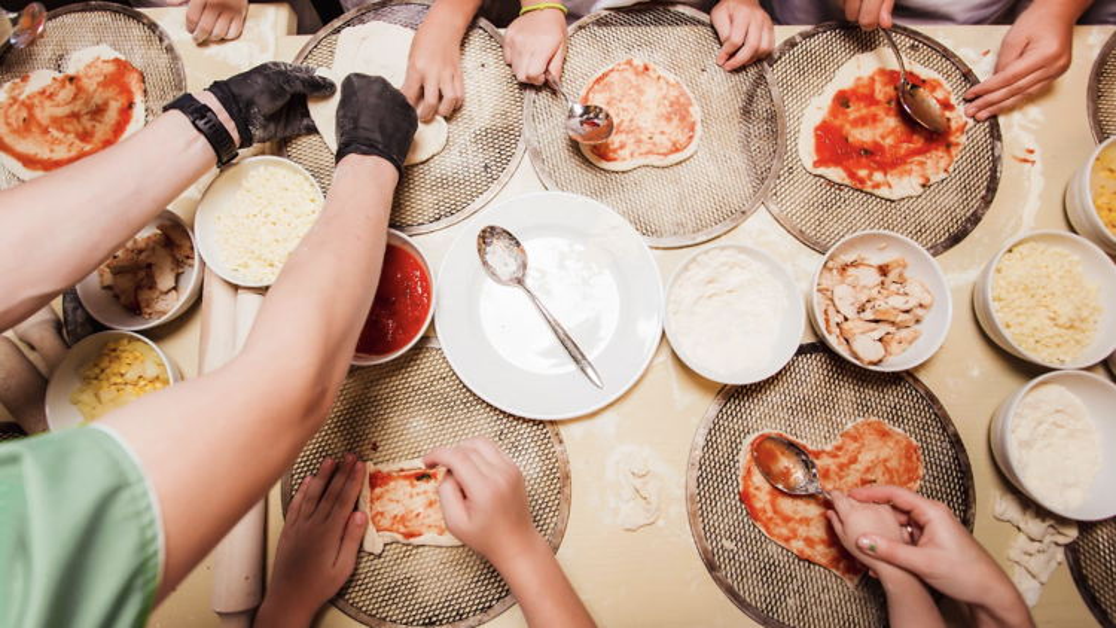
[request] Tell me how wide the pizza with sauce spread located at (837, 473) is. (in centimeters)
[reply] 17.6
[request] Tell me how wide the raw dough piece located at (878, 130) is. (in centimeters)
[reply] 18.1
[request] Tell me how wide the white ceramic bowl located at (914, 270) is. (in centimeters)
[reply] 14.4
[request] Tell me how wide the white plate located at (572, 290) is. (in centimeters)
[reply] 23.8
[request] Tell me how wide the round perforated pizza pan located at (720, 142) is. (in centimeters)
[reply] 27.1
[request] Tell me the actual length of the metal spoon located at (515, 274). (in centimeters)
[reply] 20.3
